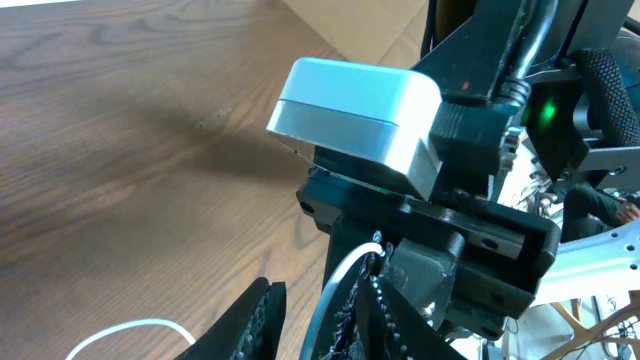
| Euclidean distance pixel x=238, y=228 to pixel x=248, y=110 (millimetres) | 247 |
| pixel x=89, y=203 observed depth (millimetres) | 391 |
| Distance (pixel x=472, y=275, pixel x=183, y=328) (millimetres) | 351 |
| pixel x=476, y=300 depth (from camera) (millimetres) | 140 |
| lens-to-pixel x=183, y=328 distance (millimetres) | 371 |
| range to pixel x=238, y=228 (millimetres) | 473 |
